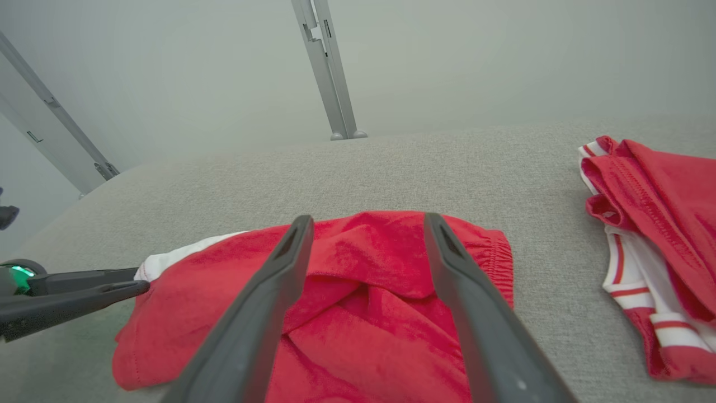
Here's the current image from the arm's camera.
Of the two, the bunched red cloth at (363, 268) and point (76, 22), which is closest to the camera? Closer: the bunched red cloth at (363, 268)
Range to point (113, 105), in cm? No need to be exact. Point (113, 105) sits about 91 centimeters away.
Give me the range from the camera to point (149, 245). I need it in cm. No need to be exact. 32 centimeters.
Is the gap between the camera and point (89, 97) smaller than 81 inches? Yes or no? yes
